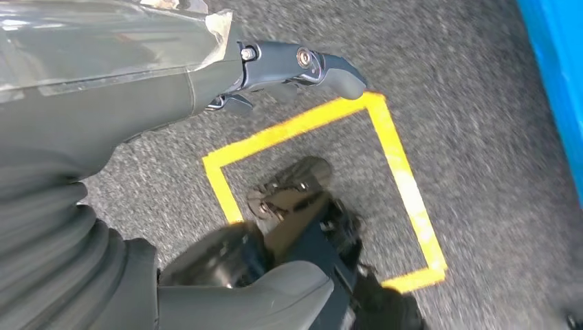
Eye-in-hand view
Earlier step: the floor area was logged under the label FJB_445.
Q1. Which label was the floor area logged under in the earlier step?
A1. FJB_445

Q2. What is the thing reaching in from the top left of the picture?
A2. A robot arm with a finger

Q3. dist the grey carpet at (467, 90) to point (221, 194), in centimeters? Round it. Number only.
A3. 61

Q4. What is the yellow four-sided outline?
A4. It is a square marked out with tape on the floor.

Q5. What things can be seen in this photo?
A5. A dark robot arm and hand, a blurry dark mechanical part, a tape outline, a grey carpeted floor and part of a bright blue object.

